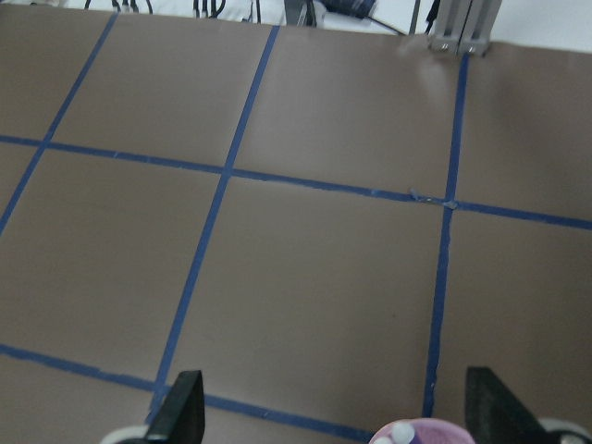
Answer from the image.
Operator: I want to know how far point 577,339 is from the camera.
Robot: 38.4 cm
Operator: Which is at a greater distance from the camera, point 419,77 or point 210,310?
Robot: Point 419,77
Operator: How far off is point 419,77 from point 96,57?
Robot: 42.7 cm
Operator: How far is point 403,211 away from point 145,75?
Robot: 37.4 cm
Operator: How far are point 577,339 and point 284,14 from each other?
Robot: 57.2 cm
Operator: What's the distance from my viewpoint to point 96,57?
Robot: 58.0 cm
